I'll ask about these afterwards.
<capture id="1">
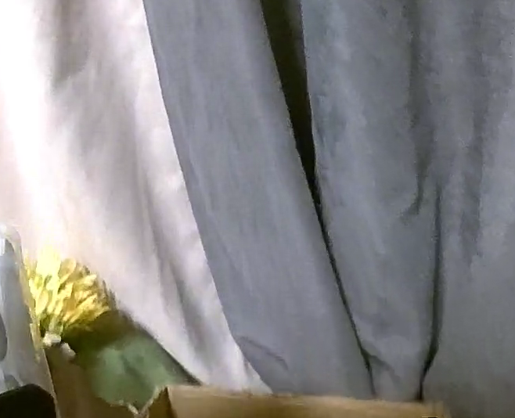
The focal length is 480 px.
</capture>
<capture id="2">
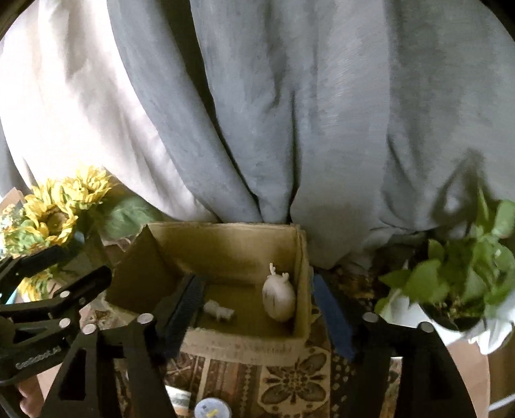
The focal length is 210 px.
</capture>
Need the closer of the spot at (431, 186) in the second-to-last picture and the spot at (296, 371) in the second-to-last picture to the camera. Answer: spot at (431, 186) in the second-to-last picture
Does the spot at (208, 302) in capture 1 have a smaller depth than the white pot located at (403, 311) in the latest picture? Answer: nope
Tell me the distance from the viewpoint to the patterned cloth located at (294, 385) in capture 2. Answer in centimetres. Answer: 21.5
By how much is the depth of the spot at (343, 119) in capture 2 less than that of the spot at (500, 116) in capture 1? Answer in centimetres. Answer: 11.0
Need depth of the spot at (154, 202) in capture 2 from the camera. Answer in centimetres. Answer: 32.4
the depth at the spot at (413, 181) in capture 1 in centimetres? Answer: 32.9
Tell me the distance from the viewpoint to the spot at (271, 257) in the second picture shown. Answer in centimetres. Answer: 29.8
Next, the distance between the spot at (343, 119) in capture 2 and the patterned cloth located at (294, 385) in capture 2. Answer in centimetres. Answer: 33.0
